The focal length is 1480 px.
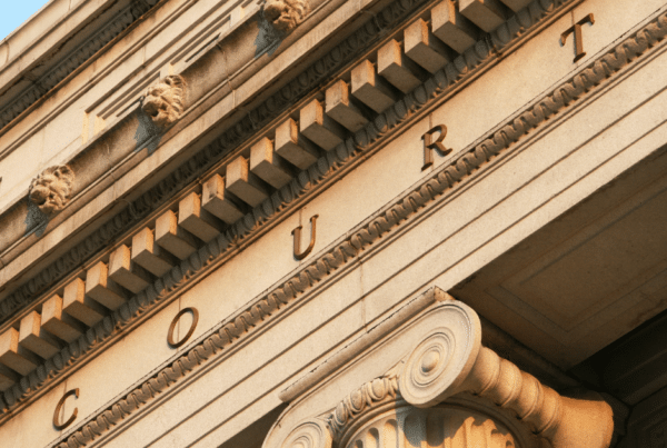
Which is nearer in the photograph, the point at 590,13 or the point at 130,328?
the point at 590,13

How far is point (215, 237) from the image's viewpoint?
18188 millimetres

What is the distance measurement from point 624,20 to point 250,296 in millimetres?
5434

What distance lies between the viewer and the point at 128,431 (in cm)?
1795

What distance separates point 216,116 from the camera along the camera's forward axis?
1802cm

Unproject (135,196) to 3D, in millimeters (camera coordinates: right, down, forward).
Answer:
(-2503, -351, 18719)

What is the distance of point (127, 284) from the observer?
1872cm

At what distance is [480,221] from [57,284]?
6.74 m

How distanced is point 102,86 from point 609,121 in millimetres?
9892

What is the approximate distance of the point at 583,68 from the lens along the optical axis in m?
14.9

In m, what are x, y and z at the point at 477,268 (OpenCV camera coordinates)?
(1.44, 0.45, 14.87)

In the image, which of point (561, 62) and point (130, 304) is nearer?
point (561, 62)

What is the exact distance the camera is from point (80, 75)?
899 inches

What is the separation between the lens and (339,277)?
16.4 meters

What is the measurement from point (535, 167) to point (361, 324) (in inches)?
100

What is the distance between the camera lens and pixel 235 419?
1662cm

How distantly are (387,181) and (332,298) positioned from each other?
1.43 metres

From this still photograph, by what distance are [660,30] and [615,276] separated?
2.47 metres

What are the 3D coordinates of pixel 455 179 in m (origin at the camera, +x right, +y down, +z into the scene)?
(1.28, -0.47, 15.66)

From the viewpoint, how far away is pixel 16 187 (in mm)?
22641

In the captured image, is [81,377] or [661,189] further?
[81,377]
